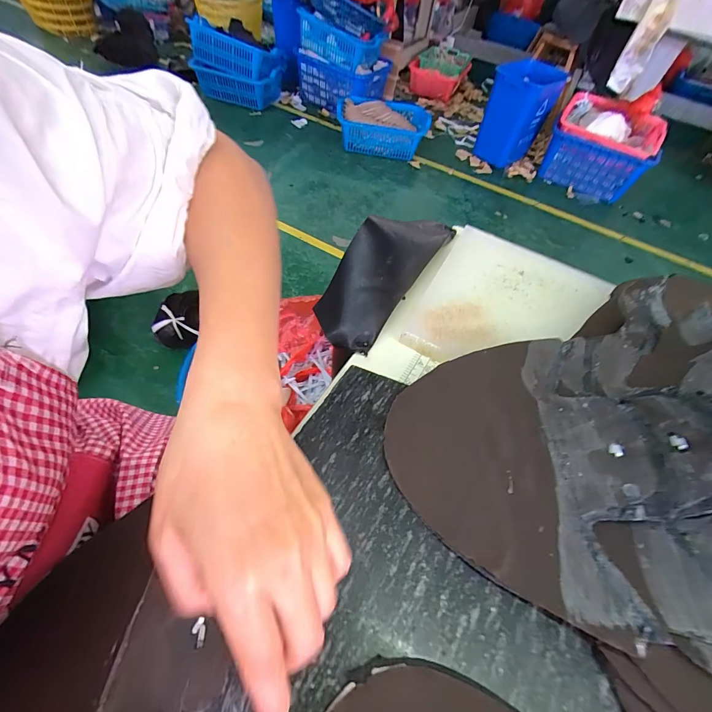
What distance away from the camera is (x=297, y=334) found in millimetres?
1071

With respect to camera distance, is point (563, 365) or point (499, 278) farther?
point (499, 278)

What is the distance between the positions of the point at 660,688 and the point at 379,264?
0.330 meters

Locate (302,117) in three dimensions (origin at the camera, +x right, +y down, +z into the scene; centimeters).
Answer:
(-33.3, -147.9, 213.8)

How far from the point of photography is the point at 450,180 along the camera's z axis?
183.7 cm

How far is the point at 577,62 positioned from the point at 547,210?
0.789 metres

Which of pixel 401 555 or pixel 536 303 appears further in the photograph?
pixel 536 303

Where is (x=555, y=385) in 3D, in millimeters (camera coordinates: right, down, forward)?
(159, 23, 275)

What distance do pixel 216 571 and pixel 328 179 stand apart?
77.03 inches

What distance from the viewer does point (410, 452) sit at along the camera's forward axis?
252 mm

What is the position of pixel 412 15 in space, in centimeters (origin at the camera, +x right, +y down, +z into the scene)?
(32.5, -197.4, 199.6)

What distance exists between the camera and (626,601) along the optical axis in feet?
0.624

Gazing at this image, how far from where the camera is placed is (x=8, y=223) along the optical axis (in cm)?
15.7

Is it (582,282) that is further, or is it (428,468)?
(582,282)

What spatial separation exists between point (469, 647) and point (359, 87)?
2.340 meters

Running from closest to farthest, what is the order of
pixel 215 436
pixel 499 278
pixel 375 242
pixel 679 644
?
pixel 215 436 → pixel 679 644 → pixel 375 242 → pixel 499 278

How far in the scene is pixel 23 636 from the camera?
0.206m

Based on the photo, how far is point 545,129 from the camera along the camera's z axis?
74.83 inches

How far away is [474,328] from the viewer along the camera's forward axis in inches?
12.84

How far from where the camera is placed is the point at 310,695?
177 mm

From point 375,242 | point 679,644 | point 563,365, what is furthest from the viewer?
point 375,242

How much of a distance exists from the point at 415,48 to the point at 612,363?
2.522 metres

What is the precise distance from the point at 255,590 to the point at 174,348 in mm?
1140
